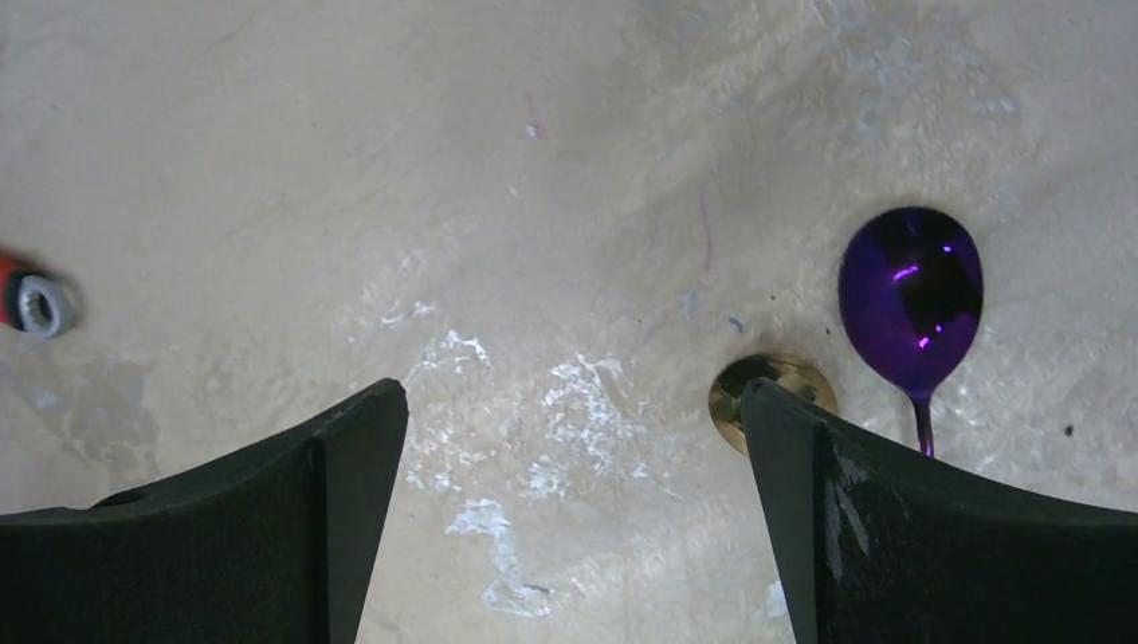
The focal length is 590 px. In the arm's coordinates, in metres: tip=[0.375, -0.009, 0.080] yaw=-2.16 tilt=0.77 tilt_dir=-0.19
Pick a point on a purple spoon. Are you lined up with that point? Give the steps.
Purple spoon: at (910, 282)
Spot straight below the gripper: (641, 339)
Offset right in the image ≈ 0.082 m
Offset up in the image ≈ 0.026 m
Image right, in the arm's axes = (cos(yaw), sin(yaw)) = (cos(-2.16), sin(-2.16)) = (-0.556, -0.831)
Image up, in the arm's axes = (-sin(yaw), cos(yaw)) = (0.831, -0.556)
Move = offset right * image right + offset up * image up = 0.082 * (-0.556, -0.831) + 0.026 * (0.831, -0.556) = (-0.024, -0.083) m
Target = tip + move = (0.375, -0.009) + (-0.024, -0.083) = (0.351, -0.092) m
Distance to move = sqrt((-0.024)^2 + (-0.083)^2) = 0.086 m
Lined up (within 0.02 m)? 0.086 >= 0.02, so no
